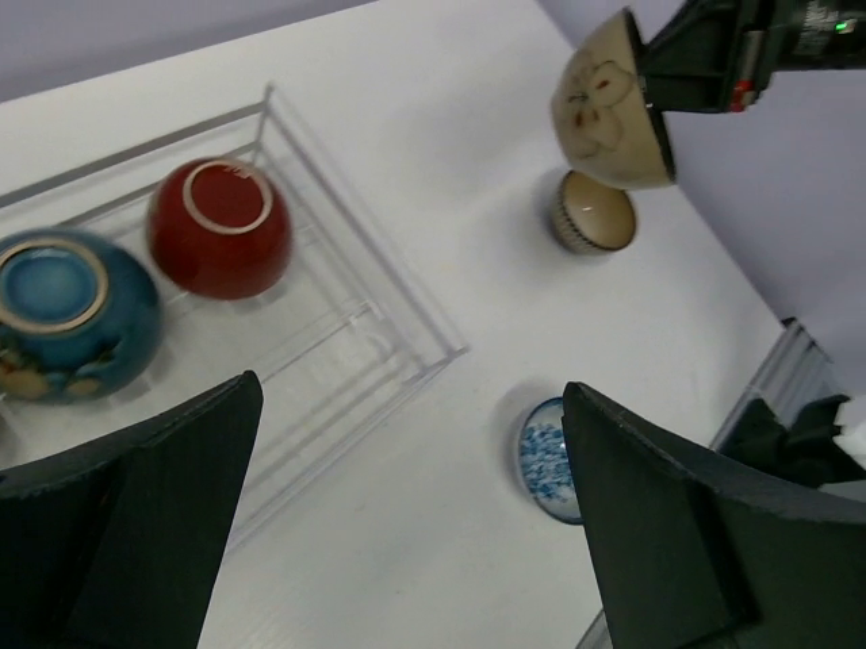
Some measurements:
In this photo, is the blue-glazed bowl near 79,303 on the left or the right side of the gripper?
Answer: Left.
Which way, up or down in the image, would the blue-glazed bowl near 79,303 have to slide to end up at the blue-and-white patterned bowl near 543,459?
Answer: Down.
Straight-line check: does the red bowl near 218,217 lie more than 600 mm from the fingertips?
Answer: No.
